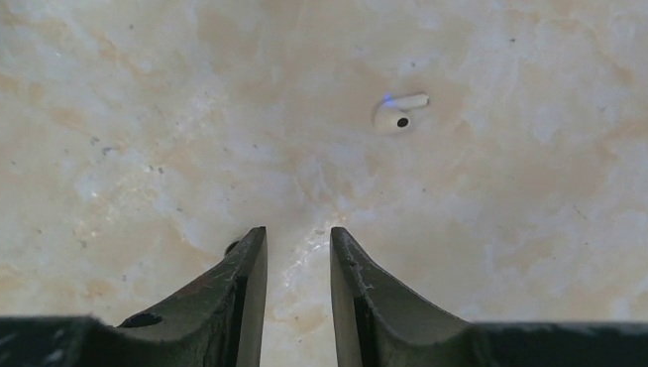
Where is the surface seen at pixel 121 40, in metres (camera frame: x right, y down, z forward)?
(-0.098, -0.069, 0.202)

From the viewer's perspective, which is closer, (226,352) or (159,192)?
(226,352)

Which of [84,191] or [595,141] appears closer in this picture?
[84,191]

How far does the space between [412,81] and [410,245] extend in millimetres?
88

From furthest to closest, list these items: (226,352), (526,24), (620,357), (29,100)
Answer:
(526,24)
(29,100)
(226,352)
(620,357)

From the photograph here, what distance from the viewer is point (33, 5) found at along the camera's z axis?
0.194 metres

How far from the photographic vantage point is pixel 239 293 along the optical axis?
8.9 cm

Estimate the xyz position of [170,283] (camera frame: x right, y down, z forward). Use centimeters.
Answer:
(-8.1, 5.3, 22.5)

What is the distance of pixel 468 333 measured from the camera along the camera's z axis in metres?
0.035

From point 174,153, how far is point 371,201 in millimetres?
105

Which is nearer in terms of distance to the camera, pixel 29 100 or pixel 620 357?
pixel 620 357

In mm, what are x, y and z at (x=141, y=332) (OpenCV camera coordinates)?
(-28, 22, 64)

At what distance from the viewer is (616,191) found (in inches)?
9.78

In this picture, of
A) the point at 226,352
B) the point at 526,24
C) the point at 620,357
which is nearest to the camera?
the point at 620,357

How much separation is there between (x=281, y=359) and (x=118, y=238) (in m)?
0.111

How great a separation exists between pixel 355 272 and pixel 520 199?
17.4 cm

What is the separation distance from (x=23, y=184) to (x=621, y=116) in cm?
32.0

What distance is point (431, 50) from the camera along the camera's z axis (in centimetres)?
22.1

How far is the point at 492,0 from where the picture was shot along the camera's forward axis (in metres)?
0.221

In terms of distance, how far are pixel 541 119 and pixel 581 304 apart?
4.48 inches

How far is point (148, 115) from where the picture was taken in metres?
0.209

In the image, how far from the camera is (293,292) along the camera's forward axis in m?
0.234

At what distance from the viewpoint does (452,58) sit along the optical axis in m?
0.224
